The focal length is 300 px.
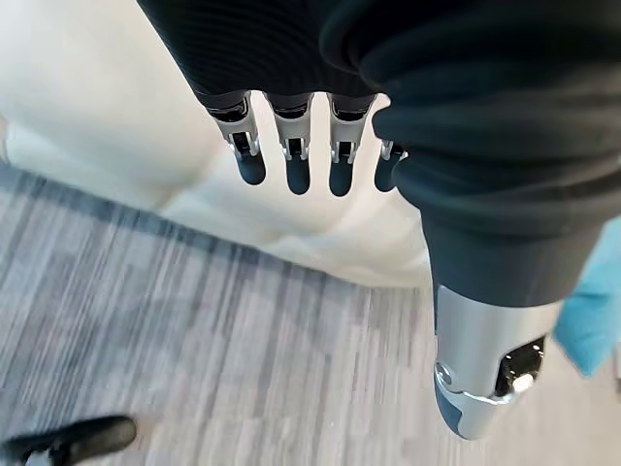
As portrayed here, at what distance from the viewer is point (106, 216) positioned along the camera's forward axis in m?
0.54

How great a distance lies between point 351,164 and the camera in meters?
0.18

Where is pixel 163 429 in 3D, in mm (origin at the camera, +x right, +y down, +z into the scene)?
(-283, 334, 565)

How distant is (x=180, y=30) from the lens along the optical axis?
0.07 m

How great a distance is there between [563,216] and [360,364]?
0.91 metres

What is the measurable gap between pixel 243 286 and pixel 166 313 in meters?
0.16

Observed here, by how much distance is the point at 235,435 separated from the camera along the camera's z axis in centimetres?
64.8

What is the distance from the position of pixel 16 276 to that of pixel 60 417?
0.23 meters

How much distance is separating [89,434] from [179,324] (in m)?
0.21

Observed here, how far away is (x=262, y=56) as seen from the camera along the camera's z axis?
7.3cm

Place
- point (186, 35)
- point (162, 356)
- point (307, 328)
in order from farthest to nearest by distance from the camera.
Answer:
point (307, 328)
point (162, 356)
point (186, 35)

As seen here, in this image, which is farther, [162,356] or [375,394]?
[375,394]

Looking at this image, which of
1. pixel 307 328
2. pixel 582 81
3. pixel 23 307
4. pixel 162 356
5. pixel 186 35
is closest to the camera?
pixel 582 81

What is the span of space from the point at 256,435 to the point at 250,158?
69.8cm

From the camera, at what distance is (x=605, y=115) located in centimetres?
4.1

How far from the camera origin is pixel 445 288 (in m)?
0.06

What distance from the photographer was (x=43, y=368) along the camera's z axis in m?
0.47

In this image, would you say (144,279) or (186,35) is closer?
(186,35)

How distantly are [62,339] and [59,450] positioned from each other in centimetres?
16.8

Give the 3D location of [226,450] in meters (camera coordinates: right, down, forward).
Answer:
(-0.187, 0.419, 0.634)

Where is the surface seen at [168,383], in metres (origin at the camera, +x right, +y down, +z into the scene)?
(-0.279, 0.253, 0.575)

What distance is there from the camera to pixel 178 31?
0.226 feet

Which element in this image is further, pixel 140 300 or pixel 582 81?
pixel 140 300
